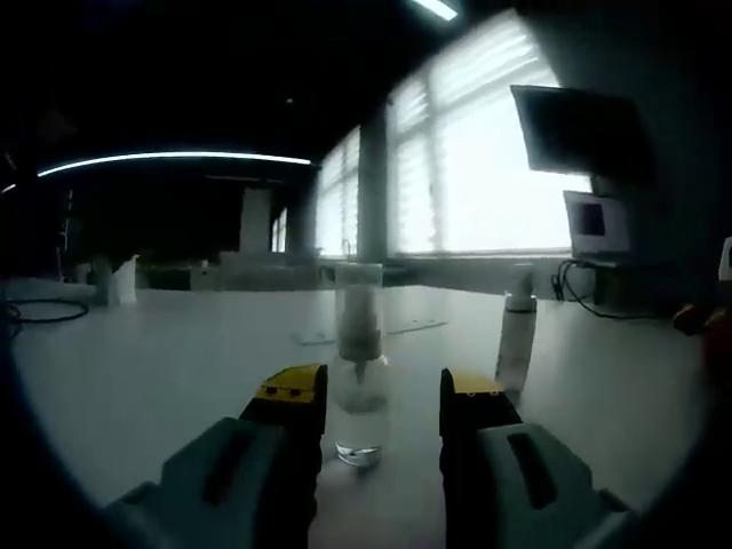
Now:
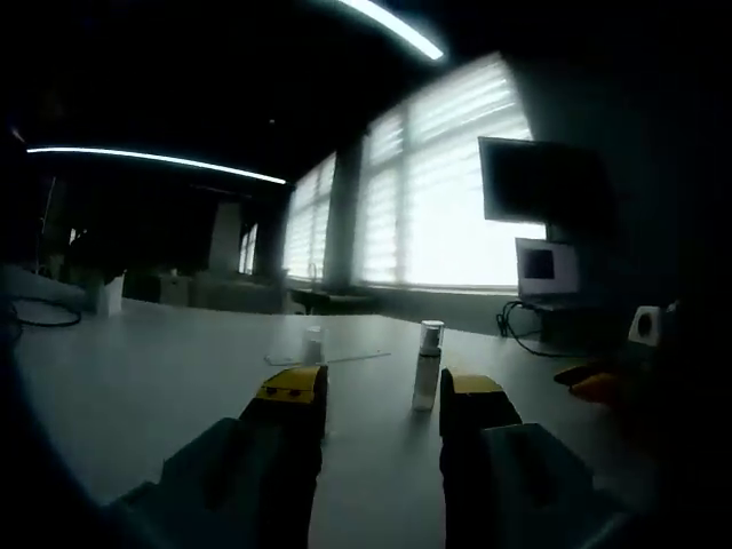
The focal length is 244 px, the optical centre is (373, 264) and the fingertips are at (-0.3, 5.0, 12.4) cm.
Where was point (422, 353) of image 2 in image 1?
[512, 308]
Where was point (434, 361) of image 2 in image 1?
[524, 316]
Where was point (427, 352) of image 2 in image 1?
[519, 306]
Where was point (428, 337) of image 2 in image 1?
[520, 286]
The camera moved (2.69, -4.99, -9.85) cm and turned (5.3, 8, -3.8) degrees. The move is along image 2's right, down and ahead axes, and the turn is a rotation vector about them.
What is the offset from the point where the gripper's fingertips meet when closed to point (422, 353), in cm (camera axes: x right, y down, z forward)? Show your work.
In image 1: (512, 308)
Lens distortion: too large to triangulate
Depth ≈ 28.6 cm
Right of the camera ≈ 6.1 cm
Down from the camera ≈ 11.1 cm
From the fingertips = (right, down, depth) − fingertips = (6.1, 11.1, 28.6) − (-0.3, 5.0, 12.4) = (6.4, 6.1, 16.2) cm
Would closing now pinch that exact spot? no
